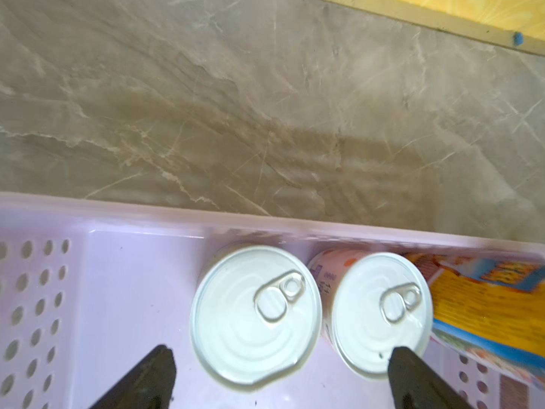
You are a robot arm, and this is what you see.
The arm's lateral step to align the jaws with the small can near 372,286 is 0.061 meters right.
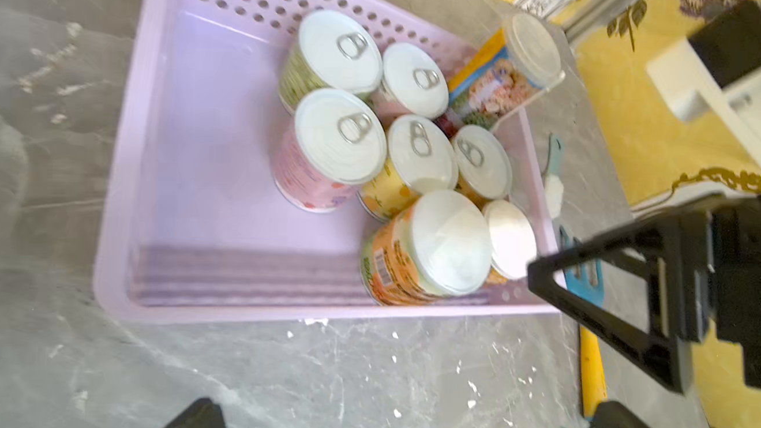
The arm's lateral step to align the jaws with the basket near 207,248 is 0.135 meters left.
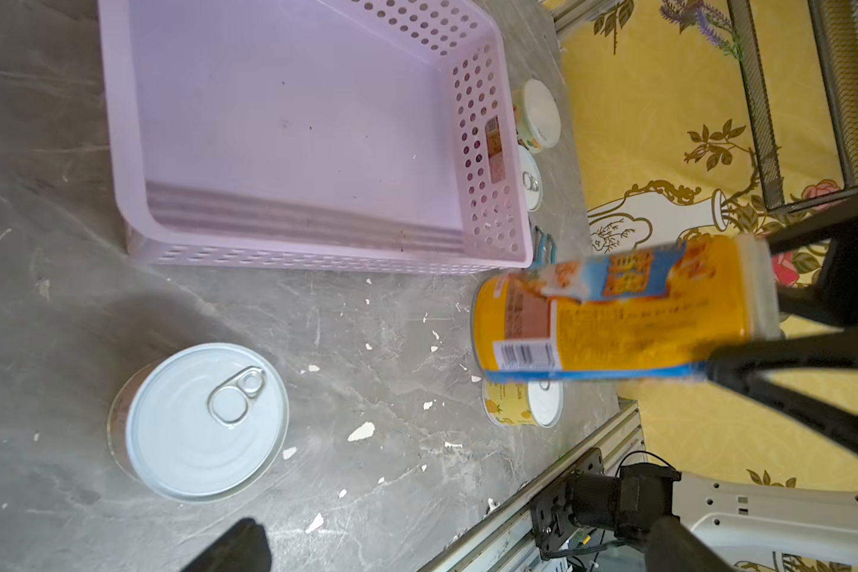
The arm's lateral step to align the jaws with the basket near 311,99 is 0.120 meters left.
